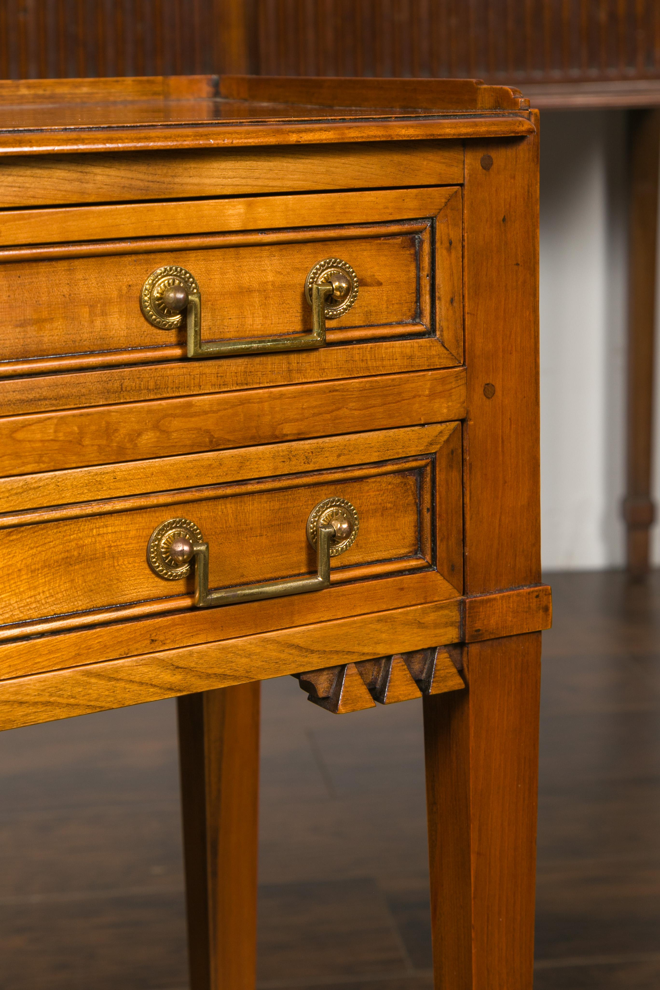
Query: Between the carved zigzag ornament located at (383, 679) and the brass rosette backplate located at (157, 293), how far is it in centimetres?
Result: 26.6 centimetres
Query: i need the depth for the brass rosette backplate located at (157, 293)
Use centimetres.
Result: 103.7 centimetres
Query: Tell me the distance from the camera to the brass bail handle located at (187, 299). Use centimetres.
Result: 104.1 centimetres
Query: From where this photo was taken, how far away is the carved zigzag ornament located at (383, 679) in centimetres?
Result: 113.6 centimetres
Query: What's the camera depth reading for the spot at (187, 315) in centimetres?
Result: 104.7 centimetres
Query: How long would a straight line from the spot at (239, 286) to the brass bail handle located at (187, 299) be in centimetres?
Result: 3.4 centimetres
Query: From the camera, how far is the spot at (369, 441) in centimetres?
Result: 109.8 centimetres
